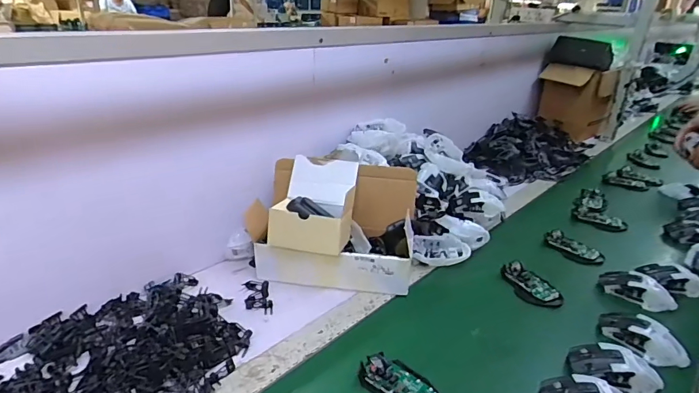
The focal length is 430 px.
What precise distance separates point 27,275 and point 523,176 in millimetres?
1196

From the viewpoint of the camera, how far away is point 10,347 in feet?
1.908

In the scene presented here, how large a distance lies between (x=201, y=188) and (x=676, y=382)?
75.9 cm

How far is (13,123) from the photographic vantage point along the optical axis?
1.841 feet

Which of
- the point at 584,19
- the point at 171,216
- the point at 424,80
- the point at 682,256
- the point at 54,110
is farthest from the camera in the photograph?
the point at 584,19

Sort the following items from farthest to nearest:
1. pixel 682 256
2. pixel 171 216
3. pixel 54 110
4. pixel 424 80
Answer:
pixel 424 80 → pixel 682 256 → pixel 171 216 → pixel 54 110

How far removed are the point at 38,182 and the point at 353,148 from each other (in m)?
0.515

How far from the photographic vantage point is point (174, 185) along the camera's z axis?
0.714 meters

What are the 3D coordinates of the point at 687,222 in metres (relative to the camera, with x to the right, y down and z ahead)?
(0.781, 0.059, 1.002)

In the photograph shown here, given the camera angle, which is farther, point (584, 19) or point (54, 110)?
point (584, 19)

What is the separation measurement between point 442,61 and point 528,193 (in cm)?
51.7

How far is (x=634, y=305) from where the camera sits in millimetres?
724

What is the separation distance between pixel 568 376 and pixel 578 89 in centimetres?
157.0

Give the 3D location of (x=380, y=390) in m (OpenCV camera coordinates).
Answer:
(0.039, 0.241, 0.540)

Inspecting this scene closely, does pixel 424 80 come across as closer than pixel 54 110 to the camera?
No

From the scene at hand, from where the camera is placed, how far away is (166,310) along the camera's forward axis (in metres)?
0.638

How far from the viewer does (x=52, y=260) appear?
61.8 centimetres

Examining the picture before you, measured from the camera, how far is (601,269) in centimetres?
82.6

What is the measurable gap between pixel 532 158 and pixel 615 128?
2.840ft

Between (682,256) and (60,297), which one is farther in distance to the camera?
(682,256)

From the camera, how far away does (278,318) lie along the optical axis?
0.665 m

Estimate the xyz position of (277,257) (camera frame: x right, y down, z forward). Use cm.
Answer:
(-12.1, 10.2, 73.1)

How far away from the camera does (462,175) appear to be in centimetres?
99.7
